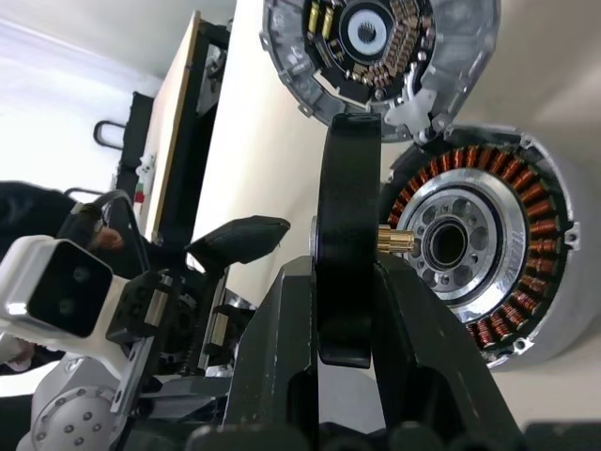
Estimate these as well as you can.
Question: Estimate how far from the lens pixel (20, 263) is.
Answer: 162 mm

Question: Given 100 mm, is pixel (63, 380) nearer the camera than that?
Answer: no

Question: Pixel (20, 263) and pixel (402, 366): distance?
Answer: 173 mm

